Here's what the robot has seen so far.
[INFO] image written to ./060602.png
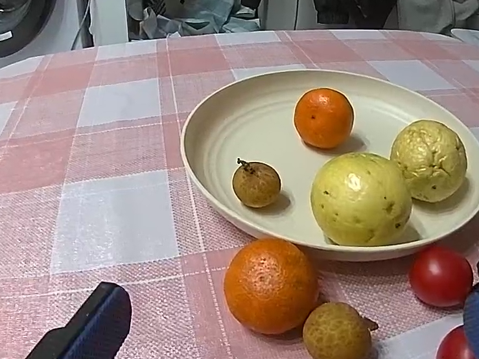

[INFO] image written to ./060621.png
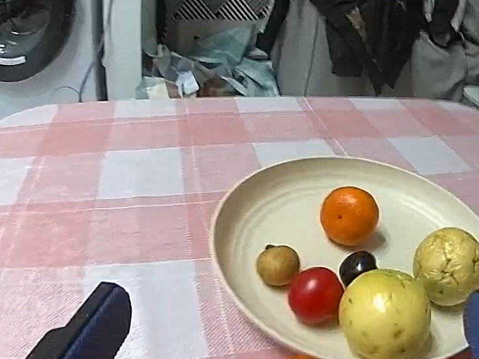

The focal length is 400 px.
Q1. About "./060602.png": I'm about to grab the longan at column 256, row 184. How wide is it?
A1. 2.7 centimetres

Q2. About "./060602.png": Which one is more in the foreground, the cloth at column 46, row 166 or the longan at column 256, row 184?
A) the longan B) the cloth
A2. A

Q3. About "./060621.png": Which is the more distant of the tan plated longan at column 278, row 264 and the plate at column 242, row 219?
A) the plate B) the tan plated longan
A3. A

